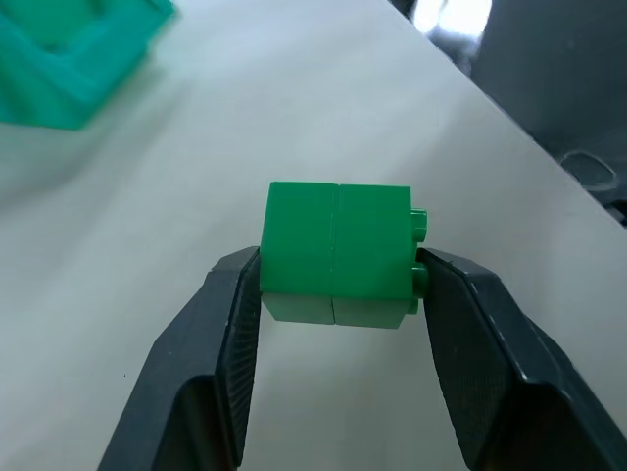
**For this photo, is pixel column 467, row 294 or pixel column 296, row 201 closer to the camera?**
pixel column 467, row 294

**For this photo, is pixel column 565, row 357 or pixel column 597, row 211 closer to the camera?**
pixel column 565, row 357

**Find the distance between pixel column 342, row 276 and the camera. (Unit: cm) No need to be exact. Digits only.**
9

